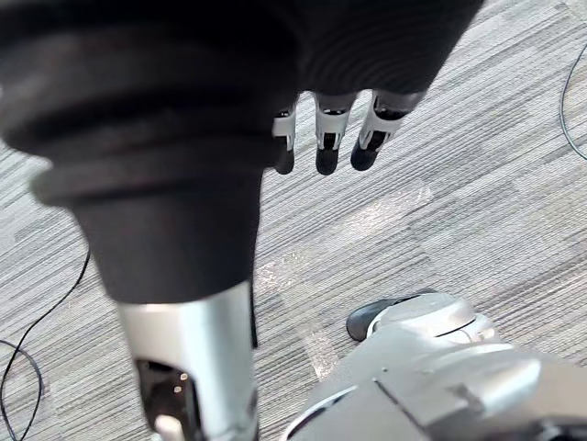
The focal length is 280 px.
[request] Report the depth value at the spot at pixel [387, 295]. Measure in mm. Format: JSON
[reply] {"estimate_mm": 551}
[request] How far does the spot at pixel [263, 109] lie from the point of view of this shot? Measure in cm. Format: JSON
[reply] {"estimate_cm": 8.6}
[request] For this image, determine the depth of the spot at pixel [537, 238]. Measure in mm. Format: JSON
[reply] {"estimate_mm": 520}
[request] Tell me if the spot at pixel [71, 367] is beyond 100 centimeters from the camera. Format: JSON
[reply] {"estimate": false}
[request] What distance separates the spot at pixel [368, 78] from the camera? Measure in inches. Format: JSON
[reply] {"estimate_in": 2.7}
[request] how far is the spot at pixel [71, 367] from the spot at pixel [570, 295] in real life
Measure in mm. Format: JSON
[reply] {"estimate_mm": 1074}
